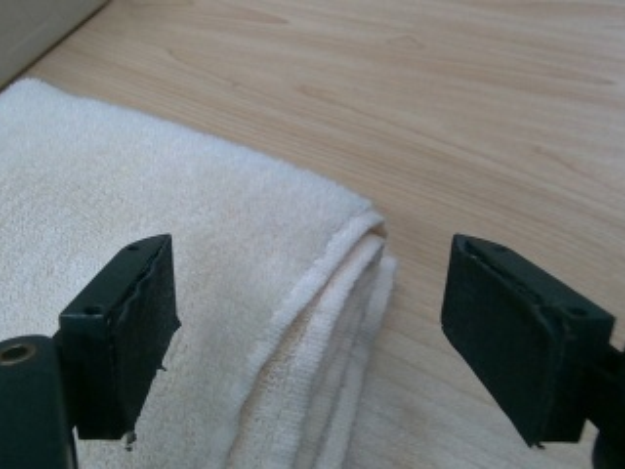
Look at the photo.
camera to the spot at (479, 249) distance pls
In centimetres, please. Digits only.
9.0
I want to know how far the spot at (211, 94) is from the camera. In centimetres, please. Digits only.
22.4
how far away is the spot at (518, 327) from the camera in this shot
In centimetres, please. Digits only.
7.7
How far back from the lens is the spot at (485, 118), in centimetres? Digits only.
20.7
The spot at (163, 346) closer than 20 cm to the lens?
Yes
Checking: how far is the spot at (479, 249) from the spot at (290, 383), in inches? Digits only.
2.0
